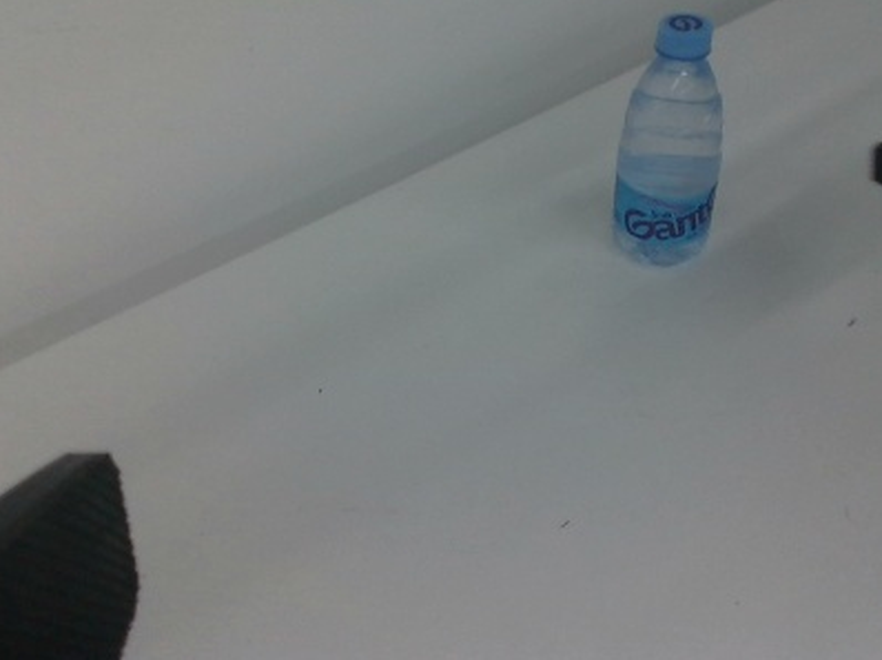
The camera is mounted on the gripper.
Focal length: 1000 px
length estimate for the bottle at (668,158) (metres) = 0.155
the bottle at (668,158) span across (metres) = 0.057
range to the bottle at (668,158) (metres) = 0.600
